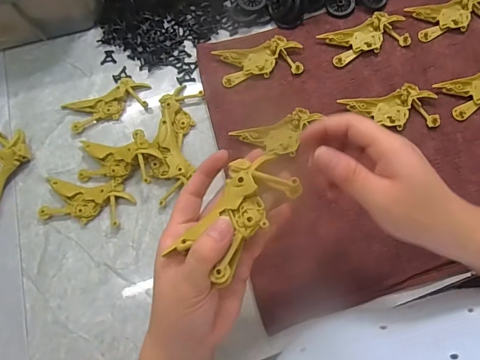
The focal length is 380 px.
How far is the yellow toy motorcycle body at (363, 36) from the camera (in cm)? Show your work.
Endpoints: (325, 43), (404, 17)
Actual span ~ 10.3 cm
Apparent span = sqrt((404 - 325)**2 + (43 - 17)**2) = 83 px
Depth = focal length * actual span / apparent span = 380 * 10.3 / 83 = 47.2 cm
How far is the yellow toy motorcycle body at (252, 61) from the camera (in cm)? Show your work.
Endpoints: (220, 60), (301, 44)
Actual span ~ 10.1 cm
Apparent span = sqrt((301 - 220)**2 + (60 - 44)**2) = 83 px
Depth = focal length * actual span / apparent span = 380 * 10.1 / 83 = 46.2 cm
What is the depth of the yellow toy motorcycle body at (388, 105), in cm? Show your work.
Endpoints: (337, 102), (436, 94)
Actual span ~ 11.2 cm
Apparent span = sqrt((436 - 337)**2 + (102 - 94)**2) = 99 px
Depth = focal length * actual span / apparent span = 380 * 11.2 / 99 = 43.0 cm
